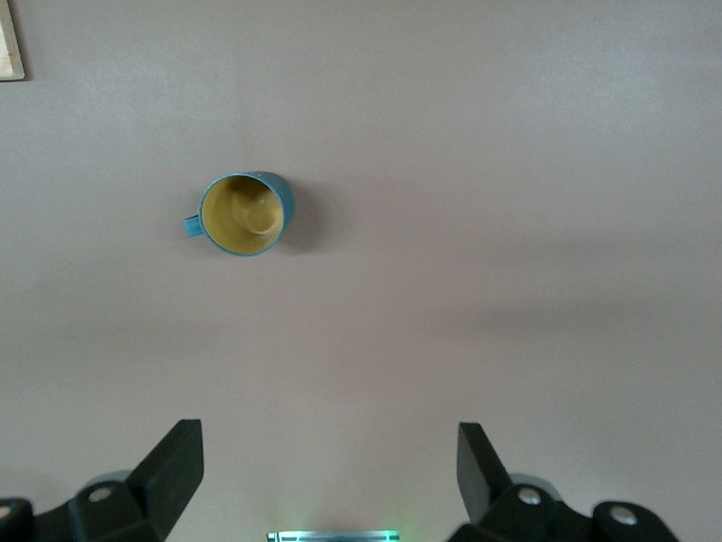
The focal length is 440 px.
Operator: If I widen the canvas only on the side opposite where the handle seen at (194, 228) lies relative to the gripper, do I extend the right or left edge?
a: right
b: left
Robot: a
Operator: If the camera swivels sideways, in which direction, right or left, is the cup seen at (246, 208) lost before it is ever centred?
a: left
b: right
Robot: b
